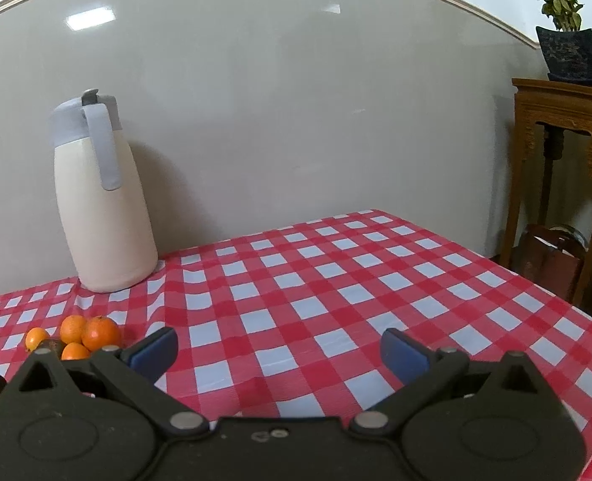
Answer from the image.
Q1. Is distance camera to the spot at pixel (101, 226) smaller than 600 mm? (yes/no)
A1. Yes.

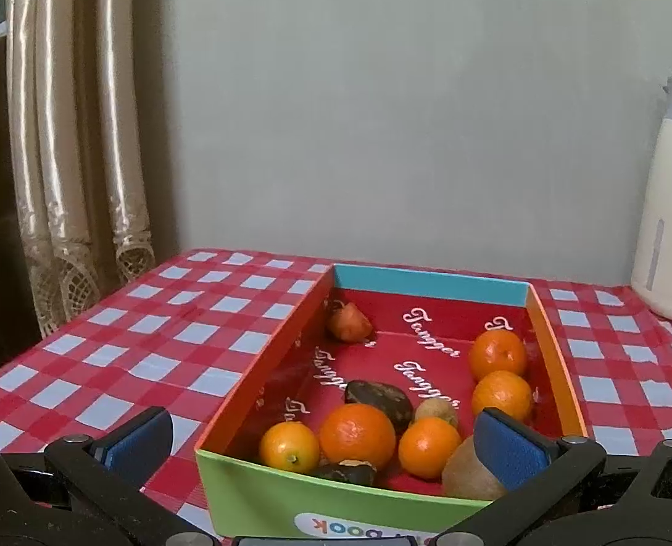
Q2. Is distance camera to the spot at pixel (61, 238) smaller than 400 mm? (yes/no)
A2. No.

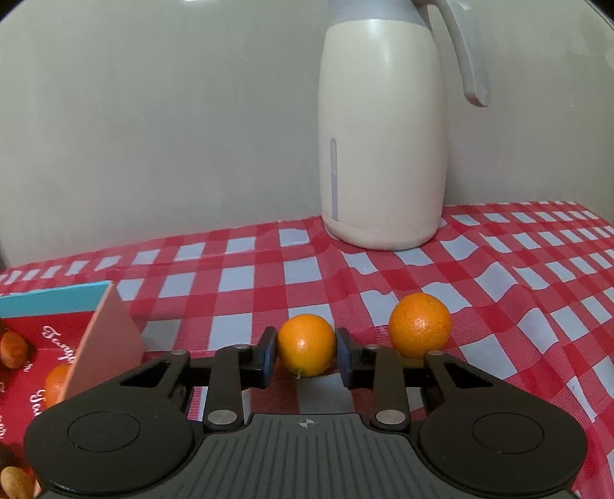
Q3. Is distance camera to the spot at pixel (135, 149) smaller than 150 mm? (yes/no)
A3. No.

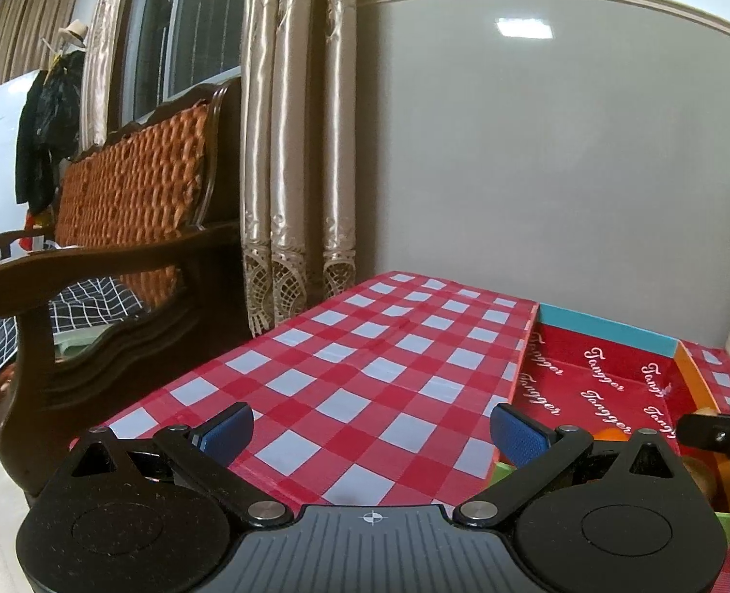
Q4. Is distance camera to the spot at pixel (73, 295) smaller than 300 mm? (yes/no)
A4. No.

